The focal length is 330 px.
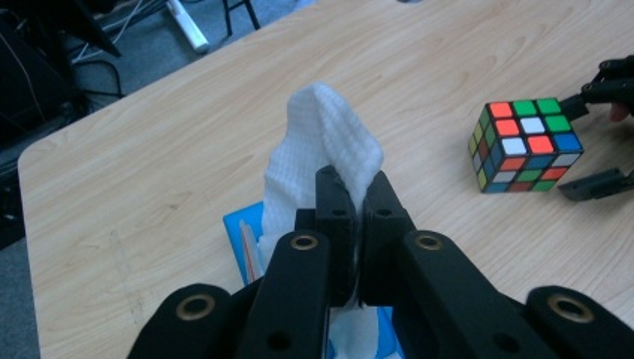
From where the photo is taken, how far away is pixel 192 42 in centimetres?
145.8

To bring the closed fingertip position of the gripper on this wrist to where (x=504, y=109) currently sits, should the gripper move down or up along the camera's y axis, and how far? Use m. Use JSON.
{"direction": "up", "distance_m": 0.064}

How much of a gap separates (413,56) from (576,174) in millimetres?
212

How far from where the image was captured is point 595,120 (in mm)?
307

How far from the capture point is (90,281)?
0.292 metres

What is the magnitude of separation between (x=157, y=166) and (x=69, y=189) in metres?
0.101

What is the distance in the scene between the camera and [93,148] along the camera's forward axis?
38.1cm

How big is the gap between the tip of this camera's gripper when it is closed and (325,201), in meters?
0.029

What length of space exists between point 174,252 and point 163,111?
0.191m

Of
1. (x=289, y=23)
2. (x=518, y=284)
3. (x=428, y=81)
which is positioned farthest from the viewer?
(x=289, y=23)

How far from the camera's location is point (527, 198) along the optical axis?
0.908 ft

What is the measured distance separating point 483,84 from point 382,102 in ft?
0.366

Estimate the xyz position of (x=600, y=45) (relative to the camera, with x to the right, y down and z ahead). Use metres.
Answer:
(0.314, -0.149, 0.358)

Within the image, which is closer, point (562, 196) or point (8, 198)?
point (562, 196)

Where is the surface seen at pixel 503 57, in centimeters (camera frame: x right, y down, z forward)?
(21.3, -14.0, 36.9)

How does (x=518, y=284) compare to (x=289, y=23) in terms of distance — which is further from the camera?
(x=289, y=23)

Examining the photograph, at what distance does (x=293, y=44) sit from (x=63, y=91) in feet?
4.126

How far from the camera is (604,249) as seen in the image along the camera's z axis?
0.247 meters

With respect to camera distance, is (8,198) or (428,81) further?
(8,198)

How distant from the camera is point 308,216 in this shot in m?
0.089

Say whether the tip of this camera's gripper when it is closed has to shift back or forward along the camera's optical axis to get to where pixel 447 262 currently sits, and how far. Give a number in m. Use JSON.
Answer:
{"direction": "back", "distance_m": 0.049}

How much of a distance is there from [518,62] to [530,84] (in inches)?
1.43

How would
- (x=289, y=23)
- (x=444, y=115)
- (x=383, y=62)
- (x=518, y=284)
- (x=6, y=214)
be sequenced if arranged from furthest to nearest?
(x=6, y=214), (x=289, y=23), (x=383, y=62), (x=444, y=115), (x=518, y=284)

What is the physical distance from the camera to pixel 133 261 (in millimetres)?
297

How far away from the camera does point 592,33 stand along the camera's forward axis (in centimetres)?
36.9

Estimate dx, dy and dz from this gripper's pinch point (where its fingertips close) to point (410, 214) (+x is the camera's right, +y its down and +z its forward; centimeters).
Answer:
(7.2, 2.3, 17.0)

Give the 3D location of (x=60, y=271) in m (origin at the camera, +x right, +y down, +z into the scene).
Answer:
(-0.240, 0.086, 0.301)
